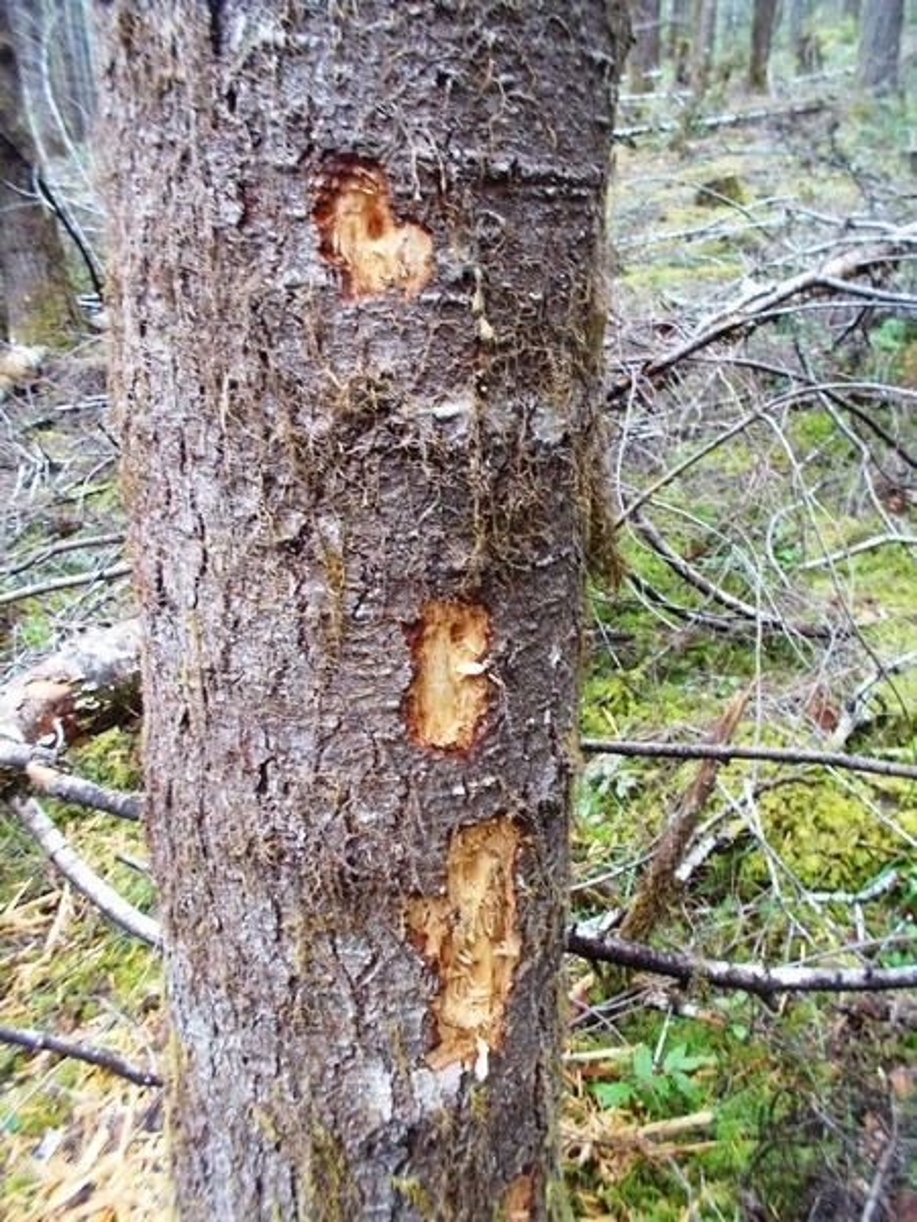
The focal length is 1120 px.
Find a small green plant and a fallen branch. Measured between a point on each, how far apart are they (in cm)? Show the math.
Small green plant: pixel (655, 1080), depth ≈ 124.4 cm
Fallen branch: pixel (679, 834), depth ≈ 122.0 cm
Offset across the image ≈ 27.9 cm
Depth offset = 124.4 − 122.0 = 2.4 cm
Straight-line distance = √(offset across the image² + depth offset²) = √(27.9² + 2.4²) = 28.0 cm
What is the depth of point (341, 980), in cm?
82.7
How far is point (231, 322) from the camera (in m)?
0.741
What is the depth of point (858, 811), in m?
1.584
